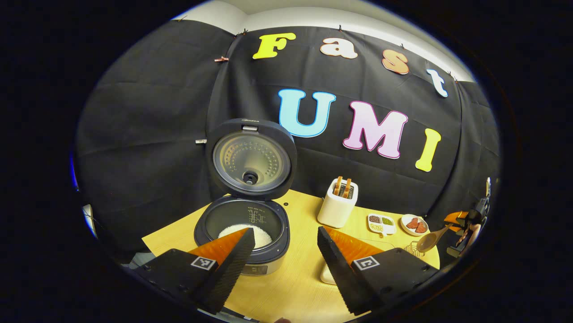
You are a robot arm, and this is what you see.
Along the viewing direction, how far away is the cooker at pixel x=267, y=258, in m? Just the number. 0.228
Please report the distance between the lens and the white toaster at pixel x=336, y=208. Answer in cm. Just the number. 50.9
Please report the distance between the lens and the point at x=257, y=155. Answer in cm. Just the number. 35.7
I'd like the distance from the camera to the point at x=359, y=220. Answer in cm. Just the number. 58.8
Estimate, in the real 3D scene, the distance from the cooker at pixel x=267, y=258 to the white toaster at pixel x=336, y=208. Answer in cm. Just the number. 36.5
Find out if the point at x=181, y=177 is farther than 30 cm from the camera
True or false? True.
